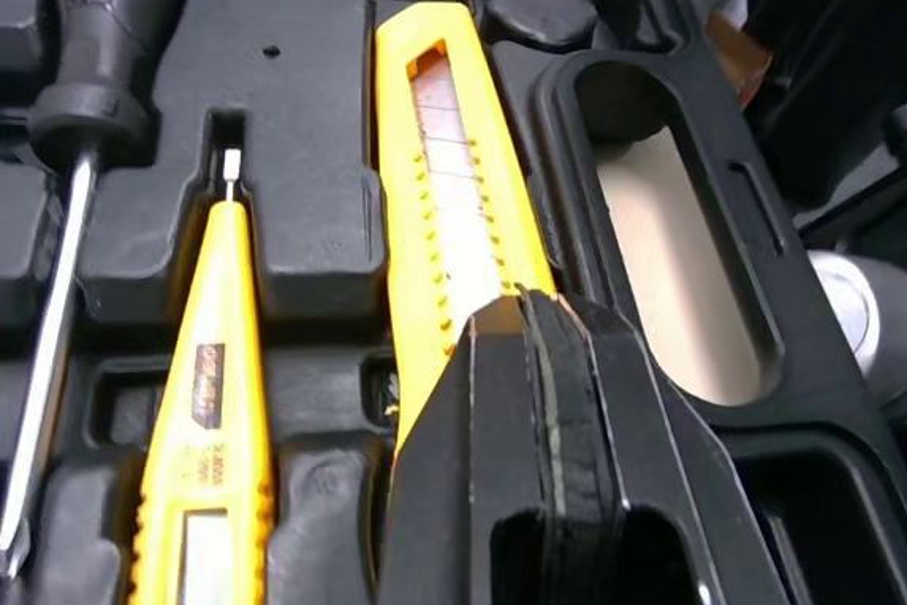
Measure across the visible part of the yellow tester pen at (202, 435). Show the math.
True size: about 1.6 cm
Edge pixels: (153, 432), (270, 441)
Size in pixels = sqrt((270 - 153)^2 + (441 - 432)^2) = 117 px
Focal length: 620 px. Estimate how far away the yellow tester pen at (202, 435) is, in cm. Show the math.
Distance = focal length * true size / size in pixels = 620 * 1.6 / 117 = 8.5 cm
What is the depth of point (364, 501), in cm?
8.9
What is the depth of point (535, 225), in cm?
11.6
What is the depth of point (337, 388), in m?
0.101
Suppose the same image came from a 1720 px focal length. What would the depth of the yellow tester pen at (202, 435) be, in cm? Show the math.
Distance = focal length * true size / size in pixels = 1720 * 1.6 / 117 = 23.5 cm
